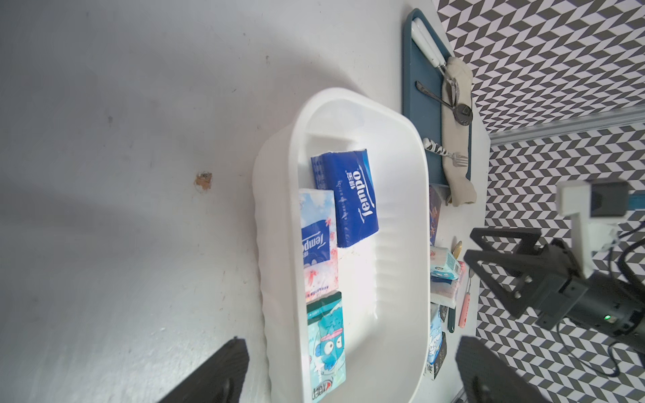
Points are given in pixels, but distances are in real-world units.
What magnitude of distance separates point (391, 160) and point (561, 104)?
67.9cm

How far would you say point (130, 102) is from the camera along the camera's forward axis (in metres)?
0.110

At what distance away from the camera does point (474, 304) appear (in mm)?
640

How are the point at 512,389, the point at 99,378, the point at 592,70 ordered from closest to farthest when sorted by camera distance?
the point at 512,389 → the point at 99,378 → the point at 592,70

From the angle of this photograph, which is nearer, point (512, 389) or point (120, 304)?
point (512, 389)

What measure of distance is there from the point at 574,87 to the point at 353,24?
2.084 ft

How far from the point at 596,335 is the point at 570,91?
1.895 ft

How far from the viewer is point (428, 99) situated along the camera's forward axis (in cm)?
36.3

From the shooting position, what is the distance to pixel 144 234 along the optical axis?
11.5 centimetres

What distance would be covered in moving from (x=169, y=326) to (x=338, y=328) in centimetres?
12.3

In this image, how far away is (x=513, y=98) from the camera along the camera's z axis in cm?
59.8

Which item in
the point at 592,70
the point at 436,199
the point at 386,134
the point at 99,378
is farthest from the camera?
the point at 592,70

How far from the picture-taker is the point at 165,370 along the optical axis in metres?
0.124

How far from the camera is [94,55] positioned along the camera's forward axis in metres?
0.101

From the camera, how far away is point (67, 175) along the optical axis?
0.096m

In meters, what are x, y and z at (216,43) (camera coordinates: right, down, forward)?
(-0.072, -0.095, 0.137)

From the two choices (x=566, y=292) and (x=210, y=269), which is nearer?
(x=210, y=269)

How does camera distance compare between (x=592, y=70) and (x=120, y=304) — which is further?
(x=592, y=70)

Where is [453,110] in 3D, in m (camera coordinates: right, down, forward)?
(0.216, -0.171, 0.413)

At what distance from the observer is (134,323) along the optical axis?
11.4 centimetres

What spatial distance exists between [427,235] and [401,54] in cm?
23.6

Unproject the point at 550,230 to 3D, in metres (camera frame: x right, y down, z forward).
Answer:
(0.625, 0.054, 0.655)

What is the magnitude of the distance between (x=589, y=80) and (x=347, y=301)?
72.7 centimetres
